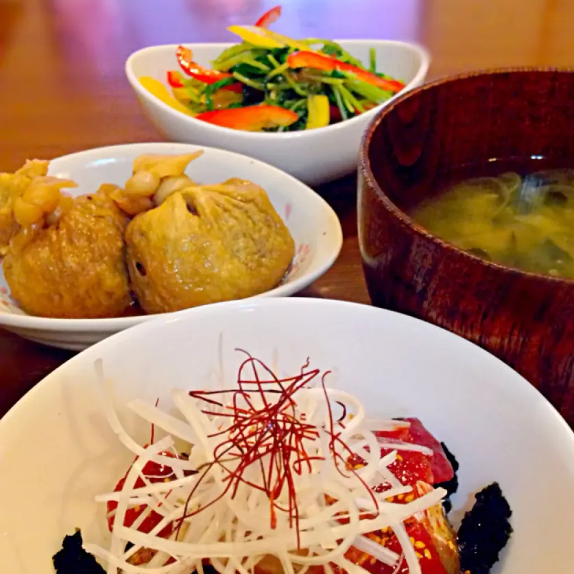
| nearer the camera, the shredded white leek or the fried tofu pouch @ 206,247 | the shredded white leek |
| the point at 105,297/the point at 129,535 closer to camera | the point at 129,535 |
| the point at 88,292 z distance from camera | 30.1 centimeters |
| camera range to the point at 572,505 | 21.9 centimeters |
